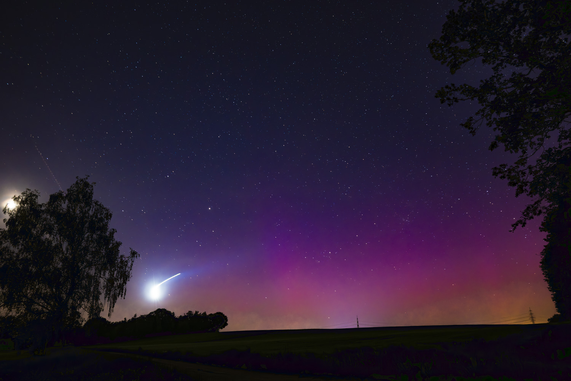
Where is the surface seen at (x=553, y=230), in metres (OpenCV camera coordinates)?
(22.92, 3.43, 25.25)

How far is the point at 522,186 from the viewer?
1215 centimetres

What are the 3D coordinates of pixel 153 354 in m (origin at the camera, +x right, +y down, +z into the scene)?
(-11.67, 14.54, 26.22)

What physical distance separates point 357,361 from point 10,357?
2770 cm

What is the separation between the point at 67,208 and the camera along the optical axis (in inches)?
1175

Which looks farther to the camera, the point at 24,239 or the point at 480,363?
the point at 24,239

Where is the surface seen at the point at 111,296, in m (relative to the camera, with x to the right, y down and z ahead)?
(-16.78, 10.21, 28.47)

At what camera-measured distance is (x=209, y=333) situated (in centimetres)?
5675

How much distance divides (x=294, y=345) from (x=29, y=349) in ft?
74.5

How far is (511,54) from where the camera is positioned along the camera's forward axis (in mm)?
11562

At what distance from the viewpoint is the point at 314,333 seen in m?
42.4

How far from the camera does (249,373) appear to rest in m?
14.1

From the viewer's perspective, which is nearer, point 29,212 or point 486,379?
point 486,379

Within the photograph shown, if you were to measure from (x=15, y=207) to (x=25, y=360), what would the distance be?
1868 centimetres

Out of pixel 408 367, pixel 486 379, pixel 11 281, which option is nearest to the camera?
pixel 486 379

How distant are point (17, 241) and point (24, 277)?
3.97m

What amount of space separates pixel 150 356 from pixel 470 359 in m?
24.7

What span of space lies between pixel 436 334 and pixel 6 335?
118 feet

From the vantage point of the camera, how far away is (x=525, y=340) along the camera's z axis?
12.1 m

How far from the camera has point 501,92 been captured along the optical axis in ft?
38.5

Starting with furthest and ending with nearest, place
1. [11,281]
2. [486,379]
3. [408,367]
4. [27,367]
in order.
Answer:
[11,281] > [27,367] > [408,367] > [486,379]

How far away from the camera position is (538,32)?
34.9ft

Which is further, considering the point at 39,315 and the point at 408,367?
the point at 39,315
